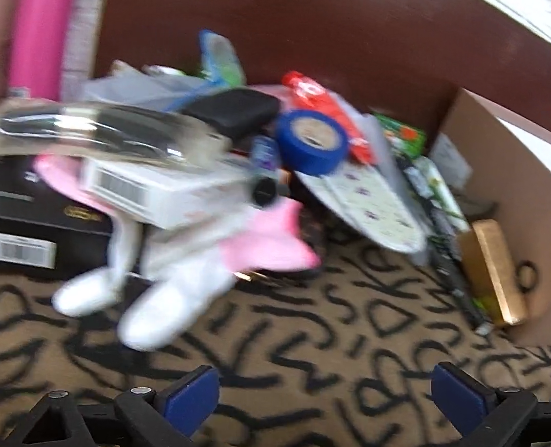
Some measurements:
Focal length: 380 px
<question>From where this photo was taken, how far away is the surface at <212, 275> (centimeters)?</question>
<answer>Around 20.4 cm</answer>
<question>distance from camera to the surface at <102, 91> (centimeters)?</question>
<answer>Around 21.7 cm</answer>
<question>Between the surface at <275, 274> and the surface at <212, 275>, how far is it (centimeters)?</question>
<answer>Around 4.0 cm</answer>
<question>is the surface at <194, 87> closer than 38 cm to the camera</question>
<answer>Yes</answer>
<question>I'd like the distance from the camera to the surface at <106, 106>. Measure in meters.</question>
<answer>Around 0.191 m</answer>
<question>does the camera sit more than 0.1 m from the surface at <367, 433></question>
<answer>Yes</answer>
